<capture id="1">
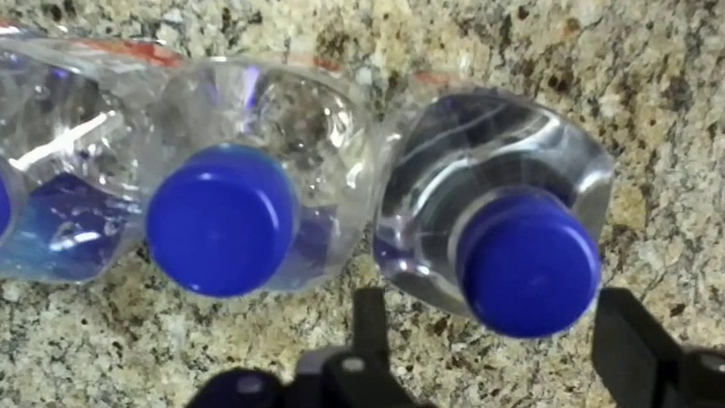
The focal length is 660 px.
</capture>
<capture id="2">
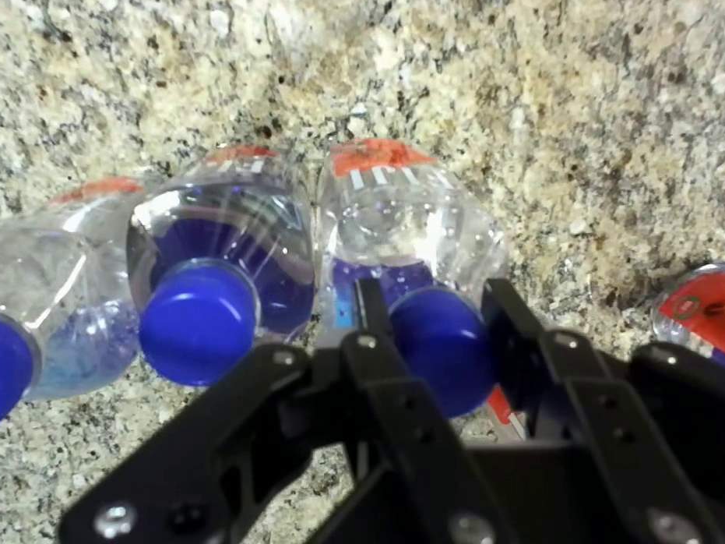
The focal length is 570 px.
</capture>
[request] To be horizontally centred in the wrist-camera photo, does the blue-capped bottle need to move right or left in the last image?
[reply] right
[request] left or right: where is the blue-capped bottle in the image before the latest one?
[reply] right
